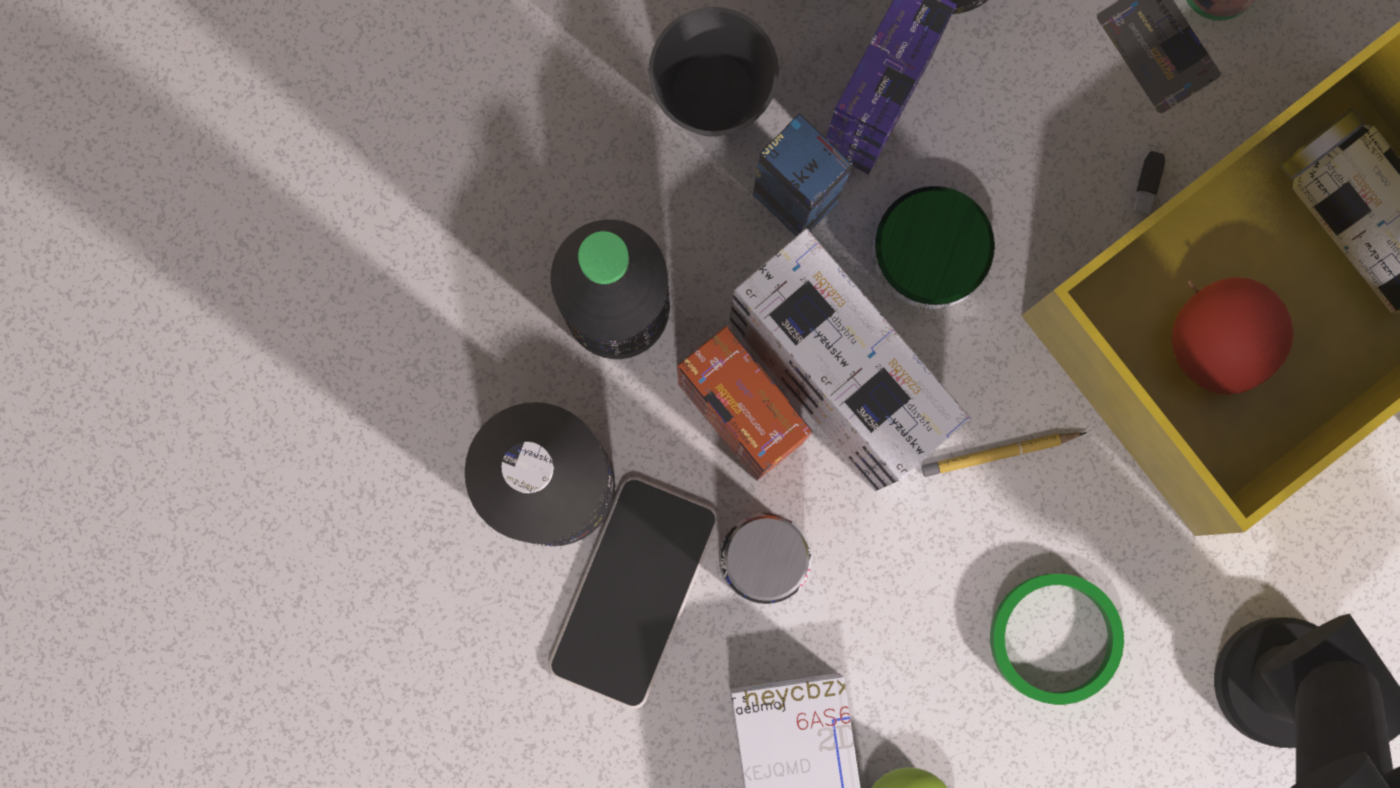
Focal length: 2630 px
Operator: Now determine: the bottle near column 539, row 475 or point column 582, row 374, which is farther from the camera?
Robot: point column 582, row 374
Operator: Please determine how far apart the can near column 933, row 247 and point column 1167, row 80 are. Report lengths in feet. Digits only.
Robot: 0.7
Operator: In this picture, how far from the camera is the can near column 933, row 247? Report lengths in feet. Digits only.
Robot: 6.1
Operator: What depth does the camera see the card near column 1159, row 49 at? Report lengths in feet. Digits only.
Robot: 6.2
Operator: camera to point column 1167, row 80 distance pls
Report lengths in feet. Digits only.
Robot: 6.2
Operator: Looking at this photo, what's the depth of point column 1330, row 135? Report lengths in feet. Digits only.
Robot: 6.0
Operator: what is distance of point column 752, row 367 to the camera
Report lengths in feet. Digits only.
Robot: 5.6
